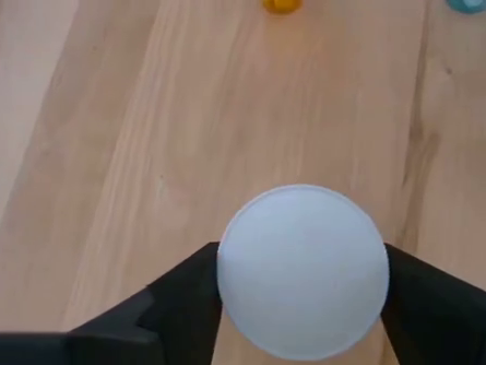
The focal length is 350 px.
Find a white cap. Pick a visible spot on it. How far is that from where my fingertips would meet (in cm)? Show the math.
Where the fingertips would meet: at (296, 262), depth ≈ 11.0 cm
White cap: at (303, 269), depth ≈ 8.8 cm
Ahead = object depth − fingertip depth = 8.8 − 11.0 = -2.2 cm
Right of the fingertips ≈ 0.0 cm
Down from the fingertips ≈ -0.2 cm
Total distance = √(ahead² + right² + down²) = √((-2.2)² + 0.0² + (-0.2)²) = 2.2 cm
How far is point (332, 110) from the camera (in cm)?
17.0
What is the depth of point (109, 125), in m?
0.18
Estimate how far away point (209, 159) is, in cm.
17.0
